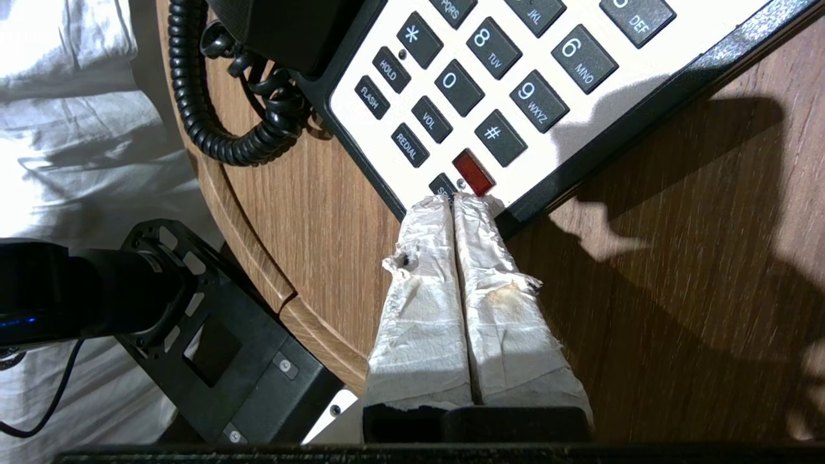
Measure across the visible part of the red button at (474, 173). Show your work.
Real size ~ 1.5 cm
Edge pixels: (459, 154), (488, 191)
Size in pixels = sqrt((488 - 459)**2 + (191 - 154)**2) = 47 px
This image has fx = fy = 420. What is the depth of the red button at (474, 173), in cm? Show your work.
Depth = focal length * real size / size in pixels = 420 * 1.5 / 47 = 13.4 cm
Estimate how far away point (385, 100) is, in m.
0.14
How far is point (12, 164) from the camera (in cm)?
37.1
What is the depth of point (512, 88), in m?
0.12
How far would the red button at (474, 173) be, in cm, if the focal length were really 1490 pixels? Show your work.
Depth = focal length * real size / size in pixels = 1490 * 1.5 / 47 = 47.6 cm
